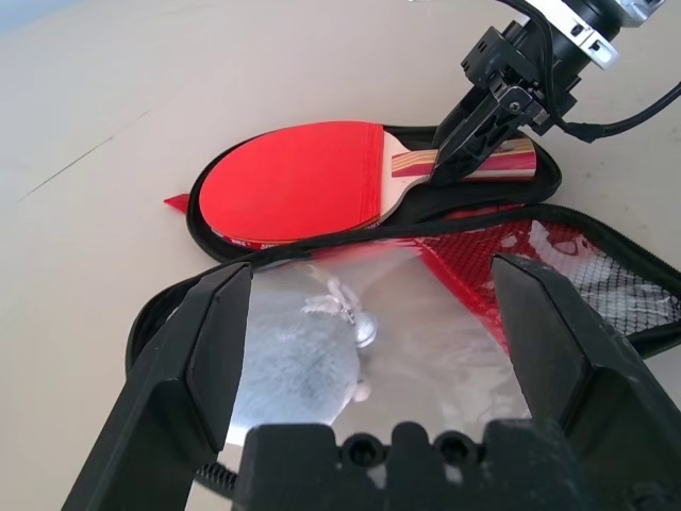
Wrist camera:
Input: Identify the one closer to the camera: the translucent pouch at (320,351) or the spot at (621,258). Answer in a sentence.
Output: Of the two, the translucent pouch at (320,351) and the spot at (621,258), the one nearest the camera is the translucent pouch at (320,351).
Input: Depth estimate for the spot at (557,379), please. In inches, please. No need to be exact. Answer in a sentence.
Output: The image puts the spot at (557,379) at a depth of 3 in.
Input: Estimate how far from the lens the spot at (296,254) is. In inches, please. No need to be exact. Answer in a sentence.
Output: The distance between the lens and the spot at (296,254) is 11 in.
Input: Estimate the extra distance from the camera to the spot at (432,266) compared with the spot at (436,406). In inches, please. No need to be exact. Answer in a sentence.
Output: Along the depth axis, the spot at (432,266) lies beyond the spot at (436,406) by 2 in.
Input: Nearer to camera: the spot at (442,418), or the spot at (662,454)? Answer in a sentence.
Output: Of the two, the spot at (442,418) and the spot at (662,454), the one nearest the camera is the spot at (662,454).
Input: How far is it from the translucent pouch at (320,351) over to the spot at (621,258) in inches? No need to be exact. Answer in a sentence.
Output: The distance separating the translucent pouch at (320,351) and the spot at (621,258) is roughly 7 in.
